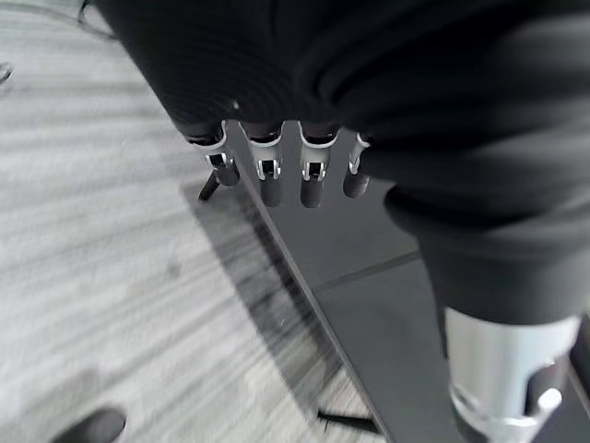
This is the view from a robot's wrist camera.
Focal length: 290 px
Q1. How far back from the lens is pixel (429, 337) in meters?
A1. 0.441 meters.

Q2. I want to know how far pixel (485, 106) is from the camera. Give it in meters.
A2. 0.046 meters.

Q3. If you measured straight from pixel (398, 361) to pixel (236, 407) with a ruler, what would you get in meters?
A3. 0.395 meters.

Q4. In the actual world, pixel (335, 360) is how far from pixel (194, 270) in meters?
A4. 0.495 meters.

